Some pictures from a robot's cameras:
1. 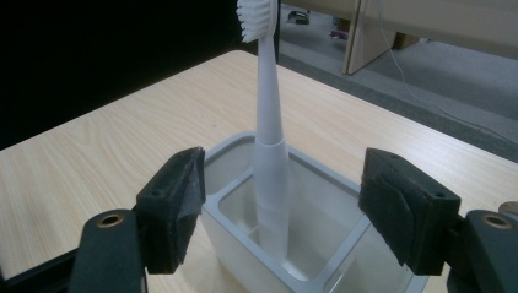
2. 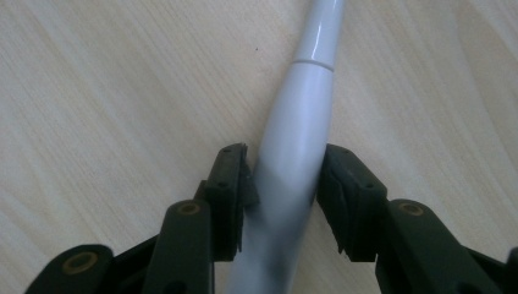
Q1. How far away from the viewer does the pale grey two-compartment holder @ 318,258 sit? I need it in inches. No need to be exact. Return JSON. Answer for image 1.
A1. {"value_in": 10}

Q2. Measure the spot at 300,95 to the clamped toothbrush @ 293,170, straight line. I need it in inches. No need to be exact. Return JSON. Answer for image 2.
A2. {"value_in": 1}

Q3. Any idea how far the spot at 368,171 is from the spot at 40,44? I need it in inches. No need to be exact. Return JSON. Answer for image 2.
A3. {"value_in": 5}

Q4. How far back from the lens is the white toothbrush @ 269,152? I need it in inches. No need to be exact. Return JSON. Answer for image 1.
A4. {"value_in": 6}

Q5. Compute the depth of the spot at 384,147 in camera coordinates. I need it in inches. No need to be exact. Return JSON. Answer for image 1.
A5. {"value_in": 14}

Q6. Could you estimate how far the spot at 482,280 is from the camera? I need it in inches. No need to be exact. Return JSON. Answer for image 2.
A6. {"value_in": 2}

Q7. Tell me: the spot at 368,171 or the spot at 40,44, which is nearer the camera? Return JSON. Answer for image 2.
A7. {"value": "spot at 368,171"}

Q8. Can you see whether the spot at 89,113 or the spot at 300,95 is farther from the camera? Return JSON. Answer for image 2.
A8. {"value": "spot at 89,113"}

